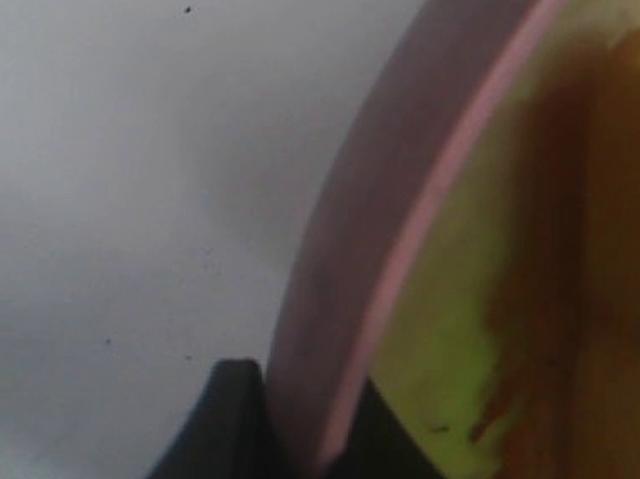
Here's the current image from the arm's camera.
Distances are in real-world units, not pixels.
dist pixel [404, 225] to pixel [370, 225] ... 5 mm.
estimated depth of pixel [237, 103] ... 224 mm.
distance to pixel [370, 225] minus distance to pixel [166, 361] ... -165 mm.
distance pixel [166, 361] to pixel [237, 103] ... 79 mm.
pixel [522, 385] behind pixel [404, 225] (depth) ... 48 mm.
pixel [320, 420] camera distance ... 87 mm.
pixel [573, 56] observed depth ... 104 mm.
